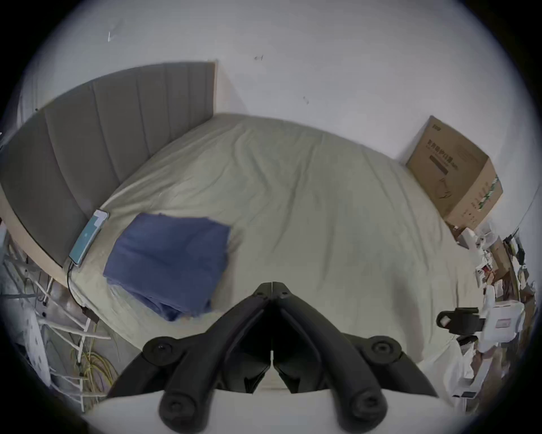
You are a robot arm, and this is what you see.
Prompt: camera to point (145, 234) distance pls
A) 4 in
B) 6 in
C) 2 in
D) 10 in
Response: D)

Prompt: Need depth of point (255, 231) from the camera.
A) 19 in
B) 13 in
Response: B)

Prompt: From the camera, how far is point (372, 176)?
A) 40 in
B) 24 in
C) 14 in
Response: B)

Prompt: i need the depth for point (381, 298)
A) 30 in
B) 18 in
C) 10 in
D) 50 in
Response: C)

Prompt: Can you tell how far point (262, 217) is from the camera?
A) 14 in
B) 8 in
Response: A)

Prompt: Distance between point (381, 298) and point (301, 229) please
A) 10 in
B) 27 in
C) 19 in
D) 14 in
Response: A)

Prompt: Give me the direct distance from point (214, 201) to point (372, 176).
A) 26 in
B) 72 in
C) 43 in
Response: A)

